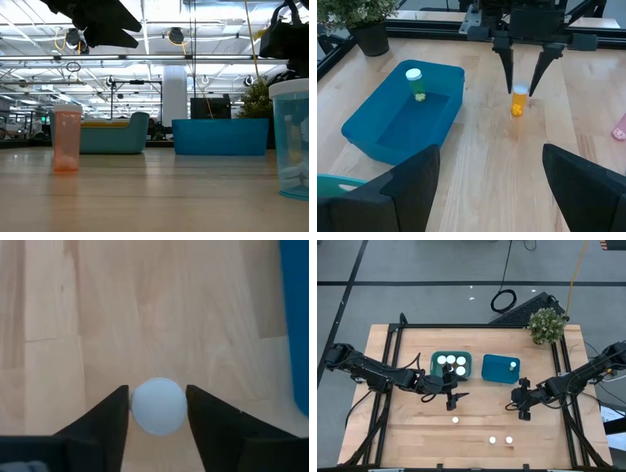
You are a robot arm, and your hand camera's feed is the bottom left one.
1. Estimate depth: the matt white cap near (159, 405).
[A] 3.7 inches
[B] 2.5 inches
A
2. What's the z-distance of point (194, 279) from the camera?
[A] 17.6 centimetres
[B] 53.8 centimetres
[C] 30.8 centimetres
A
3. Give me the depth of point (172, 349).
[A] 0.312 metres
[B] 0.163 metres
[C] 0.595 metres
B
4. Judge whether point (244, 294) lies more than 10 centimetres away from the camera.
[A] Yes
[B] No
A
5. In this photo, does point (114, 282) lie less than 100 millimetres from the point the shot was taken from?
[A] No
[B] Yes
A
